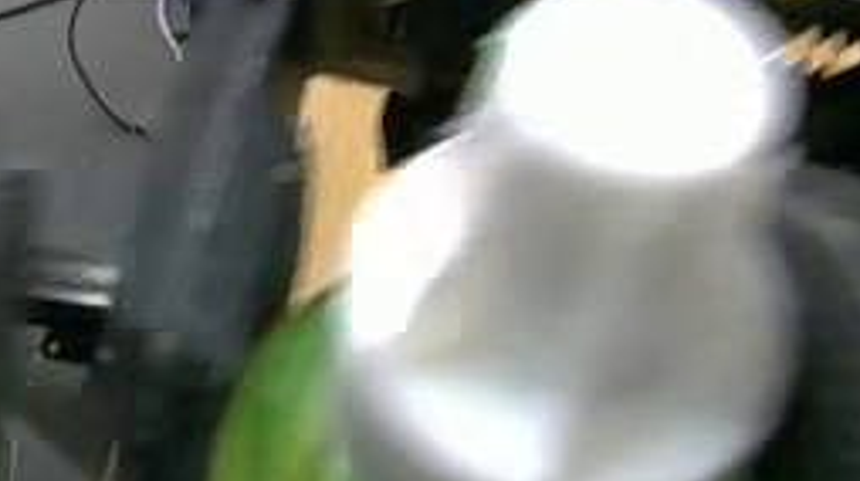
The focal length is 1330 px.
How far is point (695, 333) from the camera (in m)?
0.07
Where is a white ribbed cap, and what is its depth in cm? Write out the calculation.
Position in the image: (563, 384)
Edge pixels: (349, 288), (782, 298)
Size in pixels = sqrt((782 - 349)^2 + (298 - 288)^2) = 433 px
Physical size: about 2.6 cm
Distance = focal length * physical size / size in pixels = 1330 * 2.6 / 433 = 8.0 cm
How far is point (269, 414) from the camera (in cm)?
9.4
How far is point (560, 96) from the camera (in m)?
0.07
